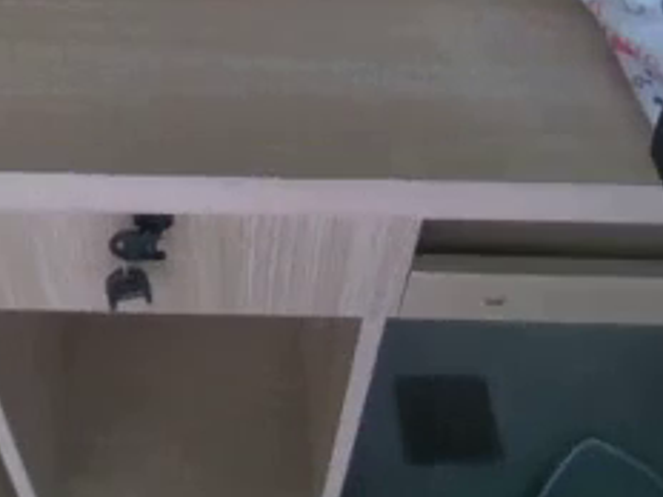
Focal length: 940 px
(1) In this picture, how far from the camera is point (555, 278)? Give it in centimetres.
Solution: 54.3cm.
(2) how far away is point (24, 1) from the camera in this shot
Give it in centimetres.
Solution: 49.5cm.
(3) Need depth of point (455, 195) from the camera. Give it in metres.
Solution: 0.457m.
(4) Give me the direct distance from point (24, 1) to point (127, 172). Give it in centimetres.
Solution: 14.1cm.
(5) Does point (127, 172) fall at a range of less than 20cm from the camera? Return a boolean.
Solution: False
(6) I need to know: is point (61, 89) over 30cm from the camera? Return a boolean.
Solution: True
